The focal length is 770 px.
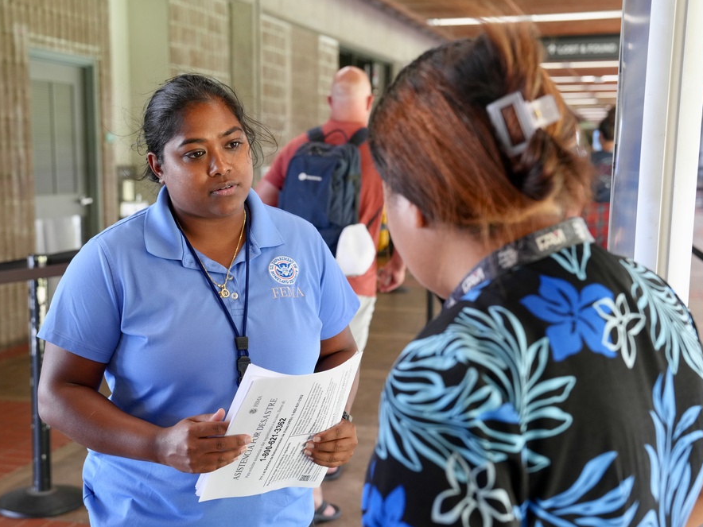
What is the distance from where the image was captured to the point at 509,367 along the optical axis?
0.82m

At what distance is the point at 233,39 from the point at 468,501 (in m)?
7.88

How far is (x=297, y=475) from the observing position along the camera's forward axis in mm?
1590

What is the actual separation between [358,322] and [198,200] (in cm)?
212

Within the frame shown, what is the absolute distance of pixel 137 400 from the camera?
1.57 meters

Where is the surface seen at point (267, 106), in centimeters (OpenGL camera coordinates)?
(-95, 179, -872)

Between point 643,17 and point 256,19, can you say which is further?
point 256,19

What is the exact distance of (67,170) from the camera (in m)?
6.82

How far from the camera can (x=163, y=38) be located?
722cm

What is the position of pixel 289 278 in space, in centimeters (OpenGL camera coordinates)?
(-14, -3, -169)

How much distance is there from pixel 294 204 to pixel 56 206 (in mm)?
3862

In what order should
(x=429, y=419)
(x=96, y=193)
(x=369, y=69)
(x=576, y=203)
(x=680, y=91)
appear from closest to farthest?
(x=429, y=419)
(x=576, y=203)
(x=680, y=91)
(x=96, y=193)
(x=369, y=69)

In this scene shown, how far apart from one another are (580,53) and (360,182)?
398 inches

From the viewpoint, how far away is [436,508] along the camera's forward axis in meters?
0.79

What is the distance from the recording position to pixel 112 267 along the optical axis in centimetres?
153

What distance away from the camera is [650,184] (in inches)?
95.5

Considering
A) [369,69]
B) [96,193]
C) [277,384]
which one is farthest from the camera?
[369,69]

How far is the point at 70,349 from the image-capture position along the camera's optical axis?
1512 mm

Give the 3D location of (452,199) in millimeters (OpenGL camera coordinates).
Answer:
(115, 73, -876)

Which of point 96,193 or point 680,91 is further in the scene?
point 96,193

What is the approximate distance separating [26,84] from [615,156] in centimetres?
508

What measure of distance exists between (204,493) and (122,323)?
0.37 meters

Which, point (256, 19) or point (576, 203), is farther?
point (256, 19)
